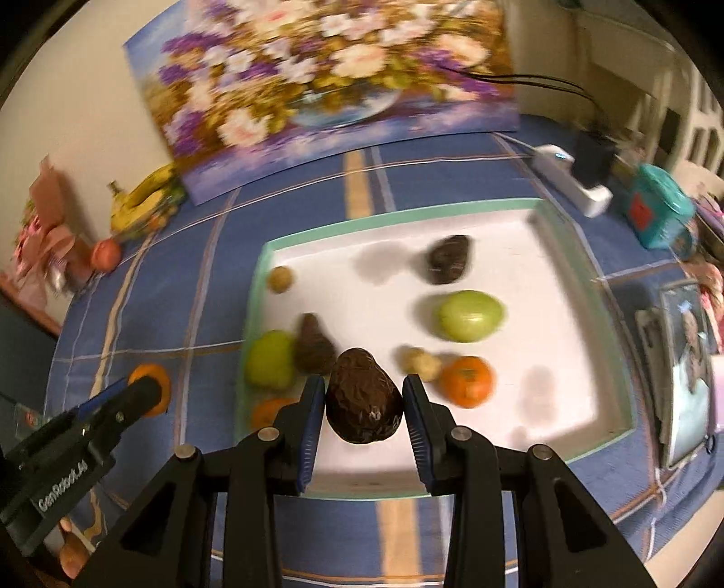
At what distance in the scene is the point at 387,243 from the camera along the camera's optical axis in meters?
0.27

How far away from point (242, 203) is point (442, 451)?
0.42 meters

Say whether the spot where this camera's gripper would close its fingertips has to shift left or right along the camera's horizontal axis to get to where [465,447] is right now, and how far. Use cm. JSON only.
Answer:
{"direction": "right", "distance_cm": 3.0}

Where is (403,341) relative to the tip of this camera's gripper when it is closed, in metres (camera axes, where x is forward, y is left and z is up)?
(0.088, -0.033, 0.012)

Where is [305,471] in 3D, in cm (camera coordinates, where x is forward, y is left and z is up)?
(7.1, 1.7, -4.8)

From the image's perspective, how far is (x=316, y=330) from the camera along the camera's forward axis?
0.21 meters

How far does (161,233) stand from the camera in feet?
1.38

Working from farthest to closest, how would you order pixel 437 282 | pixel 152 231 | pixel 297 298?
1. pixel 152 231
2. pixel 297 298
3. pixel 437 282

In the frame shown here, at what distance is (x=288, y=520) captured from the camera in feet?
0.54

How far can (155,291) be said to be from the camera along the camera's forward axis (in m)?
0.33

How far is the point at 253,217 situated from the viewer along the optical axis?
345mm

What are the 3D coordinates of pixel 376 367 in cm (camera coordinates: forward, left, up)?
(12.2, -0.7, -2.5)

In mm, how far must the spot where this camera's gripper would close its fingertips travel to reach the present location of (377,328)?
101

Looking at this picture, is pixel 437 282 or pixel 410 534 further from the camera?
pixel 437 282

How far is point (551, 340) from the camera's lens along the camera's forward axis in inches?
7.35

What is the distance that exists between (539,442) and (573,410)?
1.52 inches

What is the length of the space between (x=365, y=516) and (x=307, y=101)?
486 millimetres

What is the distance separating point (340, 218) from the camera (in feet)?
0.97

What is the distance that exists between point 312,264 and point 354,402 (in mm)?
196

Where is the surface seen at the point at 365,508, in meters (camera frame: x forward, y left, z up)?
(0.161, -0.004, -0.141)

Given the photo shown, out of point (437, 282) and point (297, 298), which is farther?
point (297, 298)

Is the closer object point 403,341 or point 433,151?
point 403,341

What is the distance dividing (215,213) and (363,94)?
0.29 meters

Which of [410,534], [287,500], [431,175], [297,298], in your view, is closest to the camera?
[410,534]

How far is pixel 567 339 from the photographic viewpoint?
7.18 inches

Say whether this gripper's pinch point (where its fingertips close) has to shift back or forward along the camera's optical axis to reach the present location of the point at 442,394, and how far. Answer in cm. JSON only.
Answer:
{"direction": "forward", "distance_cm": 6.0}

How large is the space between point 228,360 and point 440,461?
234mm
